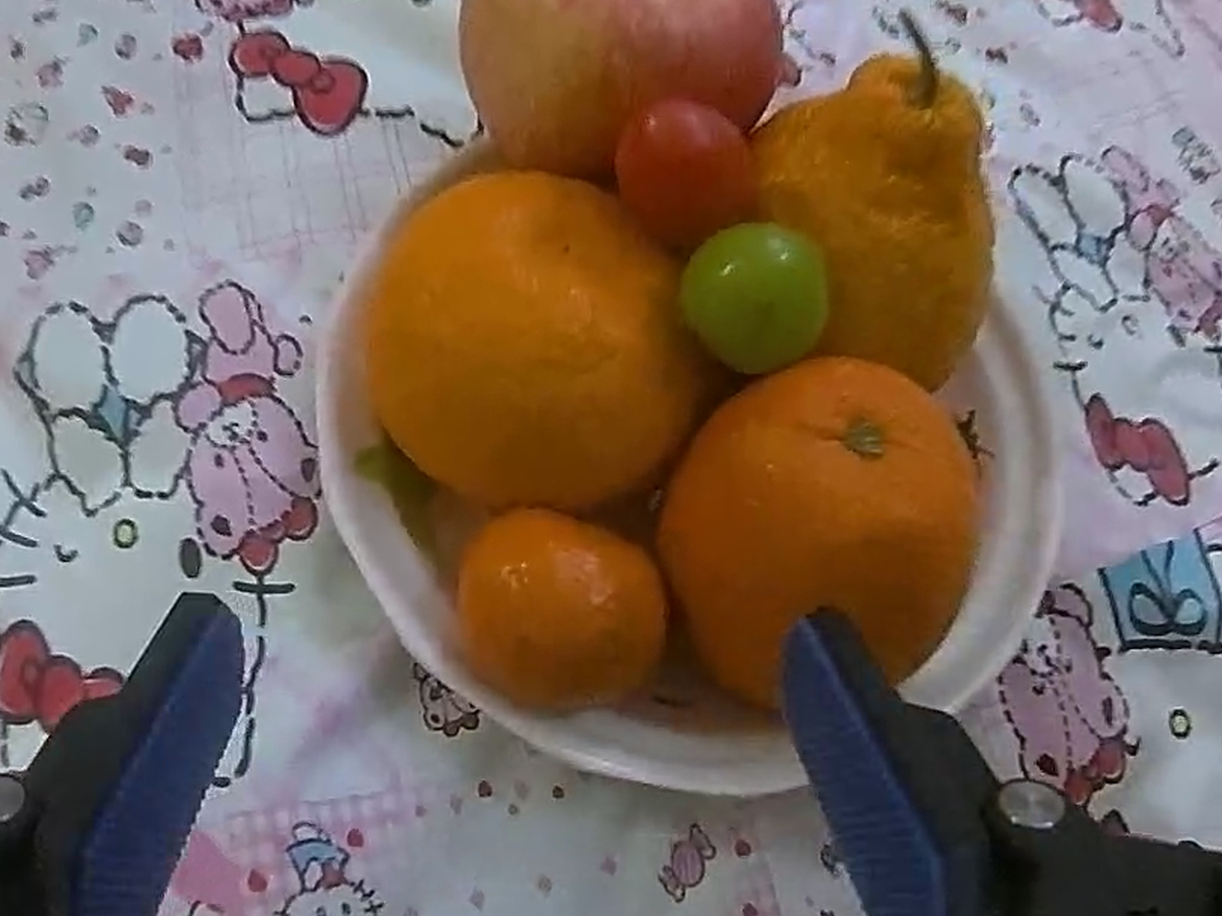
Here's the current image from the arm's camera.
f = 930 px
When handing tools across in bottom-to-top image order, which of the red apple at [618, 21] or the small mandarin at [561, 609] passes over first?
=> the small mandarin
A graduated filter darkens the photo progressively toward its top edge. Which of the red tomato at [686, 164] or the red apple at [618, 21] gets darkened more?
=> the red apple
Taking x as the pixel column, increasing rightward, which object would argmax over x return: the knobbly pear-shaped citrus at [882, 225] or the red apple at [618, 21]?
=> the knobbly pear-shaped citrus
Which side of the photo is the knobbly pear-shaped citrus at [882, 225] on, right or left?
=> right
